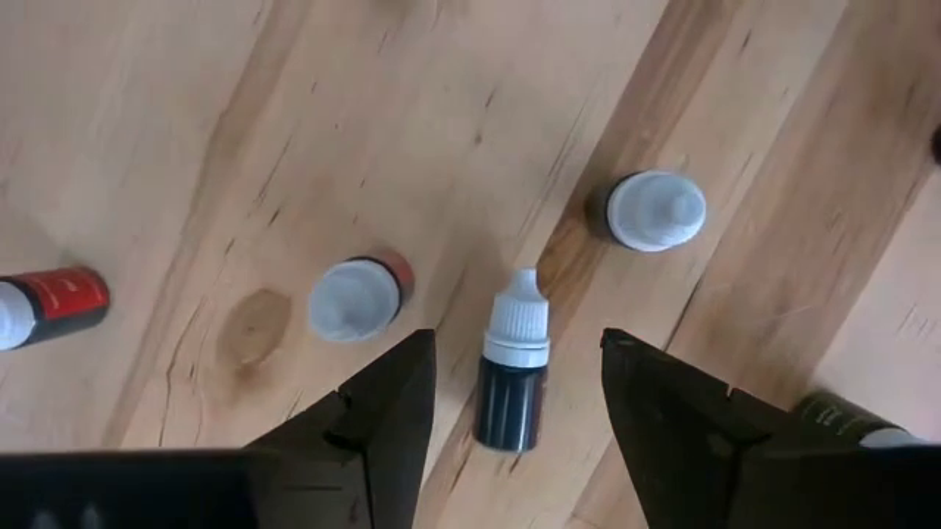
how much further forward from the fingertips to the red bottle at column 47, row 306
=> Around 1.3 cm forward.
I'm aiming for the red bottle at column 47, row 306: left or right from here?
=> Easy: left.
